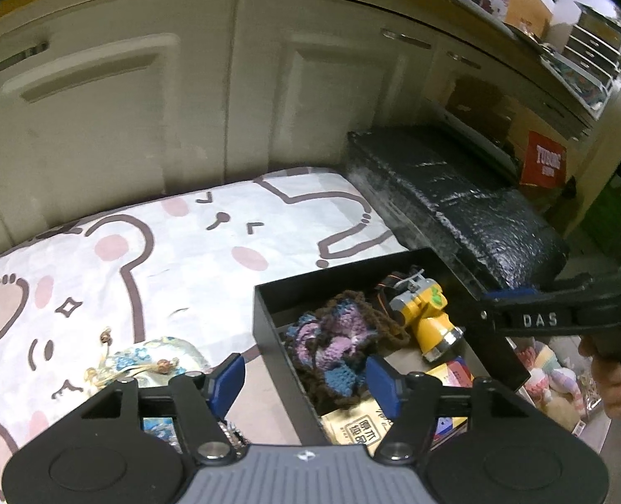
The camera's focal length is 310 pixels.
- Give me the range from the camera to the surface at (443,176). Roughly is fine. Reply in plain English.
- From where the picture was taken, the surface at (443,176) is about 0.42 m away.
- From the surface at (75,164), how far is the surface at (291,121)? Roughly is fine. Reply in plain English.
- From the surface at (75,164) to the surface at (291,121) it is 0.31 m.
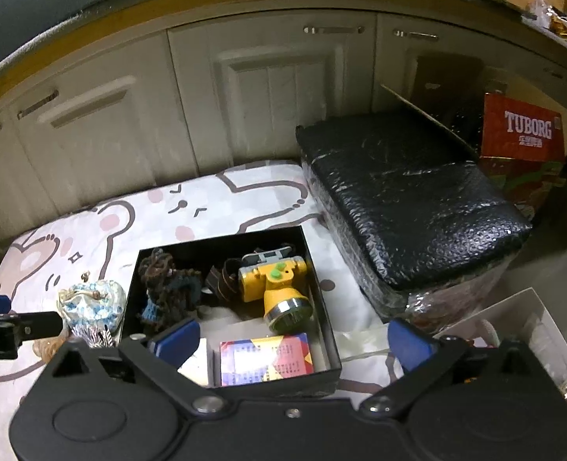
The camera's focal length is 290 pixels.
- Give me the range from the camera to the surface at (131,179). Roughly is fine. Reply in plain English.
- From where the picture was taken, the surface at (131,179) is about 0.52 m away.
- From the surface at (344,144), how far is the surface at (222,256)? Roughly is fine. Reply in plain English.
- From the surface at (344,144) to the surface at (222,256) it is 0.25 m.
